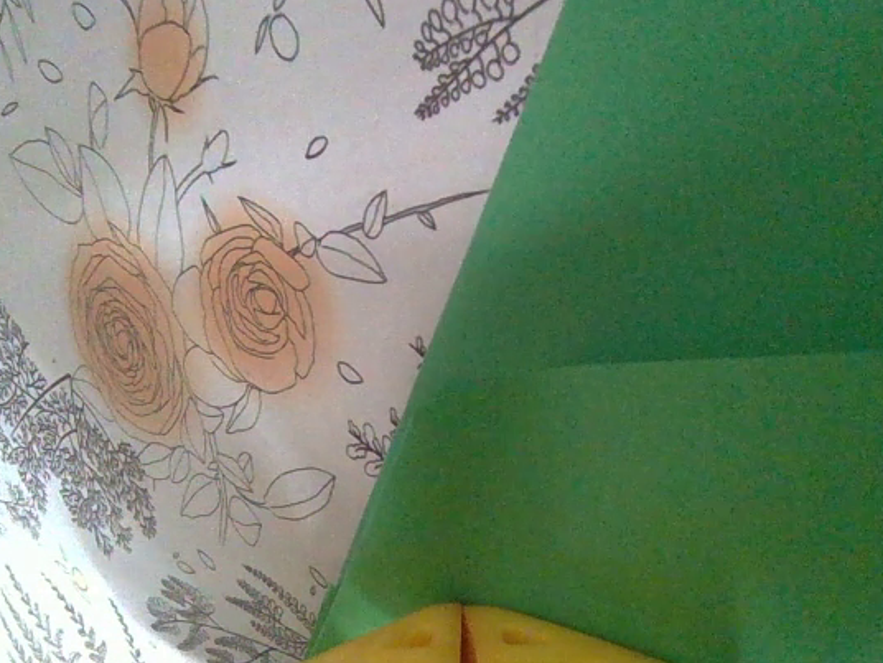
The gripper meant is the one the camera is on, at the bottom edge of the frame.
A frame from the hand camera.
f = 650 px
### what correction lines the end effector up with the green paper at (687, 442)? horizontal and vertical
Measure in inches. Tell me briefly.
Just 0.8 in to the right and 1.6 in up.

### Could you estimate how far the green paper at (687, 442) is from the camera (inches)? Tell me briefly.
Depth: 2.5 in.

